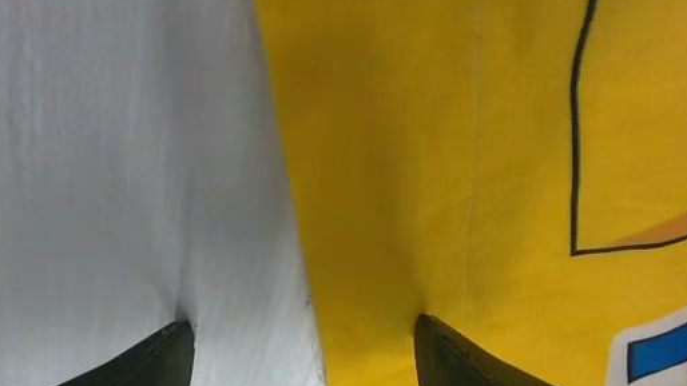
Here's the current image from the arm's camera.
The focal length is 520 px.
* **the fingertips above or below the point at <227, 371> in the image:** Above
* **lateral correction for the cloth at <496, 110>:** Right
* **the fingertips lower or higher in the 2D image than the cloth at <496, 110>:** Lower
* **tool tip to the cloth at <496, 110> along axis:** 2 cm
